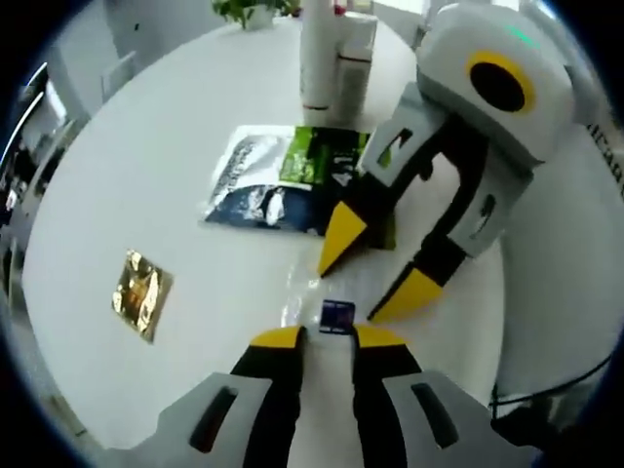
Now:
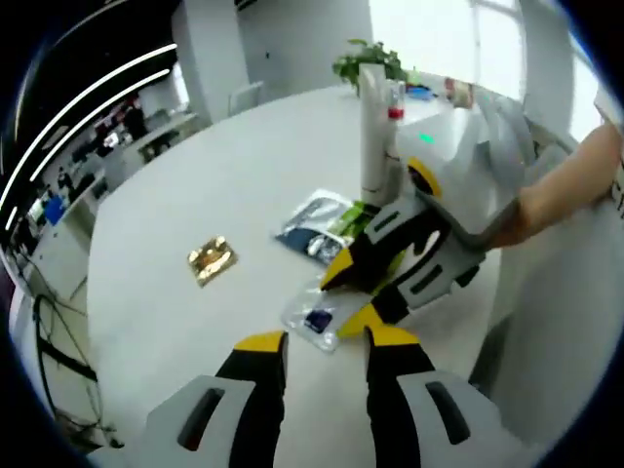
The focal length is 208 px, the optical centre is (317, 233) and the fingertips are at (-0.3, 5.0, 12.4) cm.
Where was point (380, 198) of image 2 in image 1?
[333, 115]
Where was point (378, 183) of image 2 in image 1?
[329, 96]
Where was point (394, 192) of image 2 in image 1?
[352, 104]
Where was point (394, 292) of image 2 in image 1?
[443, 243]
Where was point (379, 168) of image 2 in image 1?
[330, 75]
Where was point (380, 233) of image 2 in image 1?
[393, 167]
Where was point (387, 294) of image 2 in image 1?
[433, 249]
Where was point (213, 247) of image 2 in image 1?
[133, 275]
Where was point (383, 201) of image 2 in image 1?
[339, 119]
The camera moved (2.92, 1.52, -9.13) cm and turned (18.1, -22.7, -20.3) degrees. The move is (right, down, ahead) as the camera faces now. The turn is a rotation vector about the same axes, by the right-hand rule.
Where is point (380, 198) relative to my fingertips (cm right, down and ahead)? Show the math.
In image 1: (333, 115)
Lens distortion: significant, but it mostly cancels in the depth
Without the rotation = (333, 115) rotated by (-18.1, 22.7, 20.3) degrees = (447, 207)
Shift in x = 447 - 380 = 67 px
Pixels from centre = 447 - 317 = 130 px
Depth = (focal length * move right - pixels from centre * move ahead) / shift = (208 * 2.92 - 130 * (-9.13)) / 67 = (607.36 - (-1186.9)) / 67 = 1794.26 / 67 = 26.8 cm
Right of the camera: about 8.6 cm
Down from the camera: about -4.8 cm
From the fingertips = (right, down, depth) - fingertips = (8.6, -4.8, 26.8) - (-0.3, 5.0, 12.4) = (8.9, -9.8, 14.4) cm
Would closing now pinch that exact spot? no
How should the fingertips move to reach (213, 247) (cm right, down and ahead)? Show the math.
In image 1: (133, 275)
Lens distortion: too large to triangulate
Estimated depth: about 26.5 cm
Right of the camera: about -14.5 cm
Down from the camera: about 2.0 cm
From the fingertips = (right, down, depth) - fingertips = (-14.5, 2.0, 26.5) - (-0.3, 5.0, 12.4) = (-14.2, -3.0, 14.1) cm
Would closing now pinch that exact spot? no
